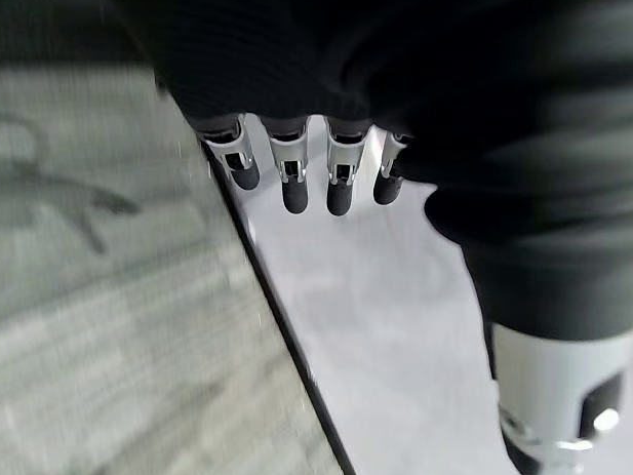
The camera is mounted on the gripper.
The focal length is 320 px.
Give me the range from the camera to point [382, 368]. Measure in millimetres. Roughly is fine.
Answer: 566
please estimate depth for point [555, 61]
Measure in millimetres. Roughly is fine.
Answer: 46
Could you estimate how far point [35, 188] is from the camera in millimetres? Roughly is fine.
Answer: 583
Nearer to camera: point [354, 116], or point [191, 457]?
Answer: point [354, 116]
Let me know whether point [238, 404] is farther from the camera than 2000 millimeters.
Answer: no
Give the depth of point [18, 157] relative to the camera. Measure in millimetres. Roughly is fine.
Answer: 579
